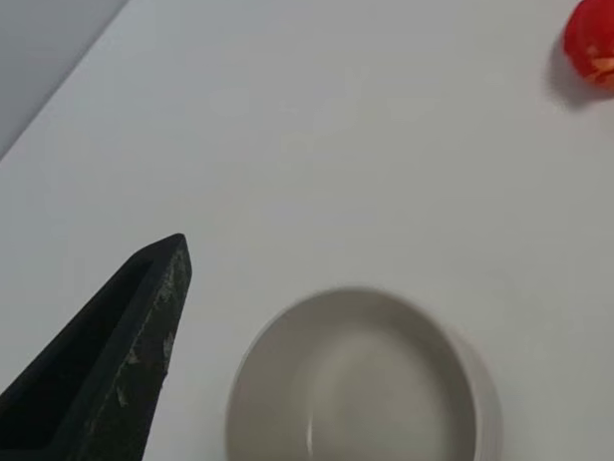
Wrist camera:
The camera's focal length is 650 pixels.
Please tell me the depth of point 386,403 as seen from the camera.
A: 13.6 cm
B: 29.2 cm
B

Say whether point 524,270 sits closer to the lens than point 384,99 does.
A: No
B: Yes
B

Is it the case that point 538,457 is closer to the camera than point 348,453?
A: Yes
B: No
A

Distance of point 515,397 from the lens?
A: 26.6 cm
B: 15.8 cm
A

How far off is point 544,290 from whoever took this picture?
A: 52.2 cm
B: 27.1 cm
B

